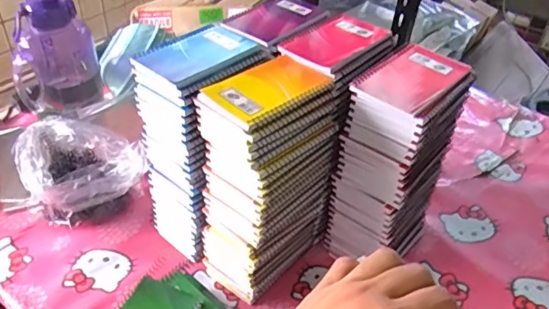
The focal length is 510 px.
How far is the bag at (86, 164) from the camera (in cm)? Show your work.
Endpoints: (14, 163), (145, 163)
Physical size ≈ 19.7 cm
Apparent size = 145 - 14 = 131 px
Distance from the camera = focal length * physical size / apparent size = 510 * 19.7 / 131 = 76.7 cm
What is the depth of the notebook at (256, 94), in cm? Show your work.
Endpoints: (197, 99), (332, 82)
Physical size ≈ 15.1 cm
Apparent size = sqrt((332 - 197)^2 + (99 - 82)^2) = 136 px
Distance from the camera = focal length * physical size / apparent size = 510 * 15.1 / 136 = 56.6 cm
